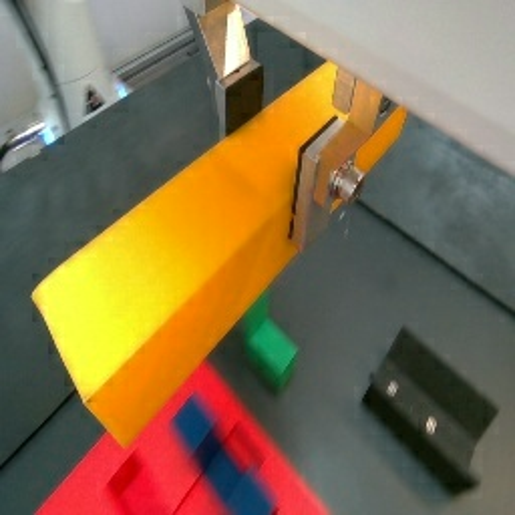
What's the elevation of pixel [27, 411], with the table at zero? 2.5cm
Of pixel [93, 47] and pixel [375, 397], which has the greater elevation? pixel [93, 47]
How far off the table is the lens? 39.1cm
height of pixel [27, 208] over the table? 14.0cm
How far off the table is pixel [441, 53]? 36.7cm
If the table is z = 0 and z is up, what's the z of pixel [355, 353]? 0.0cm
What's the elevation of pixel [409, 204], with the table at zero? 3.2cm
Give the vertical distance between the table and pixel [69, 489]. 5.5cm
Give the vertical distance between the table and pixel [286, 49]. 13.2cm
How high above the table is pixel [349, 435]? 0.0cm
